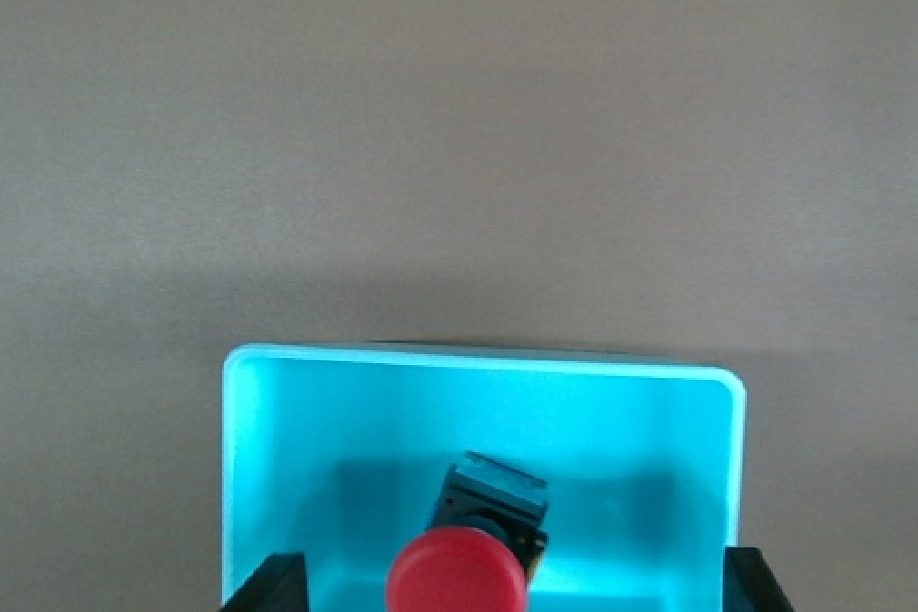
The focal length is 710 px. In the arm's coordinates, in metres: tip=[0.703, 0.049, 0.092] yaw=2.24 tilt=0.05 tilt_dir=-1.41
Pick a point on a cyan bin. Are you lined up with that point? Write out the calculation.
Cyan bin: at (477, 362)
Spot straight below the gripper: (547, 449)
Gap right in the image ~ -0.014 m
Gap up in the image ~ 0.043 m
Image right, in the arm's axes = (cos(yaw), sin(yaw)) = (cos(2.24), sin(2.24)) = (-0.620, 0.784)
Image up, in the arm's axes = (-sin(yaw), cos(yaw)) = (-0.784, -0.620)
Move = gap right * image right + gap up * image up = -0.014 * (-0.620, 0.784) + 0.043 * (-0.784, -0.620) = (-0.025, -0.038) m
Goal = tip + move = (0.703, 0.049) + (-0.025, -0.038) = (0.678, 0.011) m
Distance to move = sqrt((-0.025)**2 + (-0.038)**2) = 0.045 m
Lined up (within 0.02 m)? 0.045 >= 0.02, so no
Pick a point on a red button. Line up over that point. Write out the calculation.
Red button: at (457, 596)
Spot straight below the gripper: (547, 449)
Gap right in the image ~ -0.019 m
Gap up in the image ~ -0.018 m
Image right, in the arm's axes = (cos(yaw), sin(yaw)) = (cos(2.24), sin(2.24)) = (-0.620, 0.784)
Image up, in the arm's axes = (-sin(yaw), cos(yaw)) = (-0.784, -0.620)
Move = gap right * image right + gap up * image up = -0.019 * (-0.620, 0.784) + (-0.018) * (-0.784, -0.620) = (0.026, -0.004) m
Goal = tip + move = (0.703, 0.049) + (0.026, -0.004) = (0.729, 0.045) m
Distance to move = sqrt(0.026**2 + (-0.004)**2) = 0.026 m
Already lined up (within 0.02 m)? 0.026 >= 0.02, so no
